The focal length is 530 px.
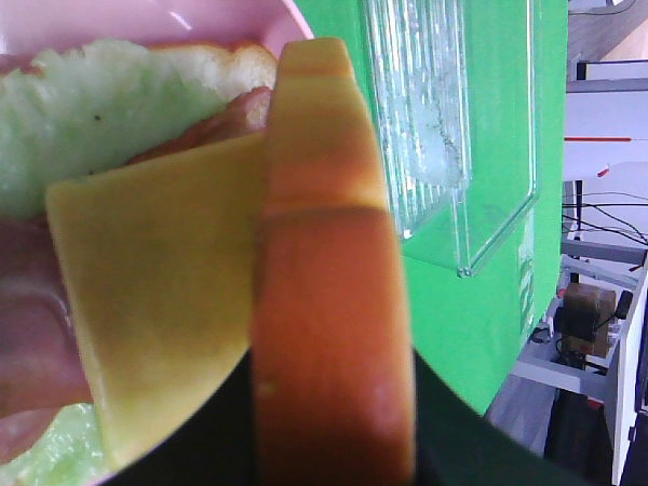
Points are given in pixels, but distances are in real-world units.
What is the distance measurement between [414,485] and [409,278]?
0.954 ft

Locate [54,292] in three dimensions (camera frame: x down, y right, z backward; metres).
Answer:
(0.012, -0.064, -0.128)

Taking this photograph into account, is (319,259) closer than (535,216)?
Yes

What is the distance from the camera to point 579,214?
353.6 centimetres

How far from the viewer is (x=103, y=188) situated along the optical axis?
0.132 metres

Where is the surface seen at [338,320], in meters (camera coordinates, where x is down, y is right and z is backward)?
(0.009, 0.002, -0.061)

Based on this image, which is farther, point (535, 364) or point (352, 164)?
point (535, 364)

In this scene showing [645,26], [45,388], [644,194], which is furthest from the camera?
[645,26]

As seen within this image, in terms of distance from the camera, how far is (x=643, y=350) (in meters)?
1.875

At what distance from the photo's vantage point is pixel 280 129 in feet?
0.273

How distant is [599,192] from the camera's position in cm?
358.3

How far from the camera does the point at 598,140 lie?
172.1 cm

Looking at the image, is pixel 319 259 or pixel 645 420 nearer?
pixel 319 259

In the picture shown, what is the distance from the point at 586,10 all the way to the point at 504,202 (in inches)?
148.98

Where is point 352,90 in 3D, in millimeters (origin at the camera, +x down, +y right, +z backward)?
(-28, 5, -97)

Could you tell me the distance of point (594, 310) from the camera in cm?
382.2

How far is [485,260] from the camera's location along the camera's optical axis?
12.09 inches

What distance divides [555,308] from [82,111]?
4.066m

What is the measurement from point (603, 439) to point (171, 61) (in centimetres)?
291.4

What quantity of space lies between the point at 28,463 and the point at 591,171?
6.286 ft

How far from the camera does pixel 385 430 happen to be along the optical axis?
2.41 inches

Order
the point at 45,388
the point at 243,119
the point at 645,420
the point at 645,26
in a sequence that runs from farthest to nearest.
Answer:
1. the point at 645,26
2. the point at 645,420
3. the point at 243,119
4. the point at 45,388

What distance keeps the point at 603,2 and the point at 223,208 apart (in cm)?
373.9
